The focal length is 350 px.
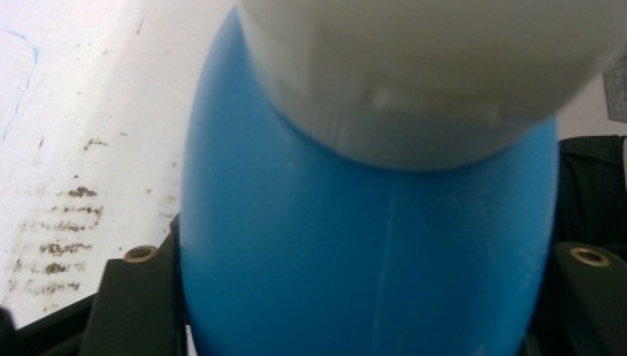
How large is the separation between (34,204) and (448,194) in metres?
0.238

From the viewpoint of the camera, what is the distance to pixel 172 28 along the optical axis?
0.841 ft

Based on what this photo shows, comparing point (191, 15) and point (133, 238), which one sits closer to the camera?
point (133, 238)

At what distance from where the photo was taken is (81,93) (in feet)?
0.765

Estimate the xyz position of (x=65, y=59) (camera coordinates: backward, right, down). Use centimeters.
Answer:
(-24.3, -17.7, -8.5)

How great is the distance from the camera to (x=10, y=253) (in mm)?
193

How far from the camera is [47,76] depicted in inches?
9.32

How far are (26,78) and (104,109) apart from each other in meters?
0.063

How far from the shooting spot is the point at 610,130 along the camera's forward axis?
1.075 metres

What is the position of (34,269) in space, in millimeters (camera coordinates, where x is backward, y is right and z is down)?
(-191, -156, 51)

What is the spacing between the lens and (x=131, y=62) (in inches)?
9.61

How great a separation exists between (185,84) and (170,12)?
69 mm

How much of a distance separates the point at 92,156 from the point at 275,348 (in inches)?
8.27

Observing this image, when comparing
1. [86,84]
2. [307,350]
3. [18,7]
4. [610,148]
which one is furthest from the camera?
[610,148]

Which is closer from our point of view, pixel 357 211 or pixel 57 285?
pixel 357 211

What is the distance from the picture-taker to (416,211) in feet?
0.201

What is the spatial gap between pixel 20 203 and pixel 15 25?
0.144m

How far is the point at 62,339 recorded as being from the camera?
2.64 inches

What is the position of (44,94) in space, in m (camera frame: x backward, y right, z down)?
(-0.232, -0.183, -0.057)

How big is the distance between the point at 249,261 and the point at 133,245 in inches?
6.52

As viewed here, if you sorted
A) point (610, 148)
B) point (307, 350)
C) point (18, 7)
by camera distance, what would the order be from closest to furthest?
1. point (307, 350)
2. point (18, 7)
3. point (610, 148)

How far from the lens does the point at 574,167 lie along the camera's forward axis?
34.9 centimetres
